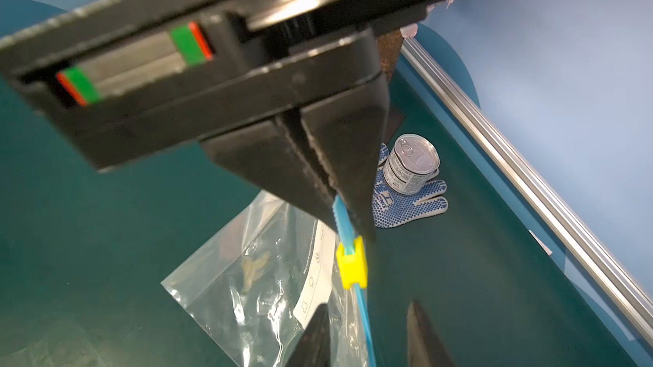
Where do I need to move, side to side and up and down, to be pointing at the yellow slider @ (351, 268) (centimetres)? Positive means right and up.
[0, 2]
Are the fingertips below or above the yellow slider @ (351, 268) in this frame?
below
